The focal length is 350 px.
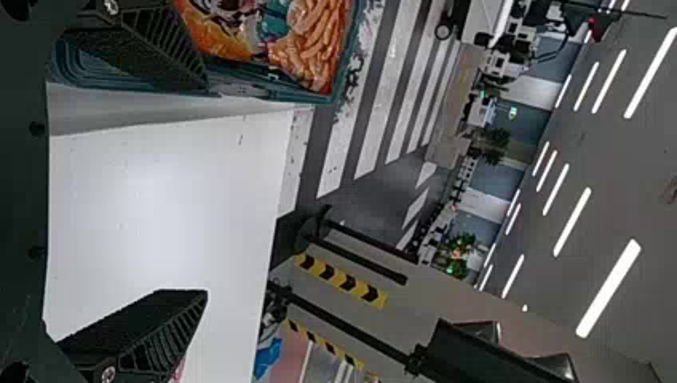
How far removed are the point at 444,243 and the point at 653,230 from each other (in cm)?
806.1

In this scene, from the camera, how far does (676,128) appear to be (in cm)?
358.8

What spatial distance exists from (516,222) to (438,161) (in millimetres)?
5913

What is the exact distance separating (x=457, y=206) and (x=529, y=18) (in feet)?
27.367

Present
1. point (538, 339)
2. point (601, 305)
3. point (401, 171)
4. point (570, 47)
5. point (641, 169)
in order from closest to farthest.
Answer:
point (538, 339) < point (601, 305) < point (641, 169) < point (401, 171) < point (570, 47)

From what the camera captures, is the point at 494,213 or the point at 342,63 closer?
the point at 342,63

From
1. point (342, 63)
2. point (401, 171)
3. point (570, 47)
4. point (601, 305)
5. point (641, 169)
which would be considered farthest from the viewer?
point (570, 47)

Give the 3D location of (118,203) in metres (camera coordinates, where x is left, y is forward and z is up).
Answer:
(0.256, 0.401, -0.016)

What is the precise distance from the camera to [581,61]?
10.947 m

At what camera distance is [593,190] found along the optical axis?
526.5 cm

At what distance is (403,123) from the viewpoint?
427.7 centimetres

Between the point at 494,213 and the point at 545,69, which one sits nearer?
the point at 545,69

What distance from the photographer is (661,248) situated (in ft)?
9.806

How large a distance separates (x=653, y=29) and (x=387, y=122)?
5.255 metres

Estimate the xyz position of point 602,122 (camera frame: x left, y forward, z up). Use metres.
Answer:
(-4.778, 6.205, 1.229)

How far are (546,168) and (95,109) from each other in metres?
11.181

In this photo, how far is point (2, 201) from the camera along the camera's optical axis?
116 mm

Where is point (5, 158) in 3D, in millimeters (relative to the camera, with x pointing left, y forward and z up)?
(112, 116, 10)

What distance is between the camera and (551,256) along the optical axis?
19.592 ft

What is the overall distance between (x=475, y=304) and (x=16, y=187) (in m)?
3.094

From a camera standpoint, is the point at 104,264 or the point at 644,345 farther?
the point at 644,345

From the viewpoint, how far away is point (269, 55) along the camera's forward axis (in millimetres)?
364

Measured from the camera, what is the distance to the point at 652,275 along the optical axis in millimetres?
2963
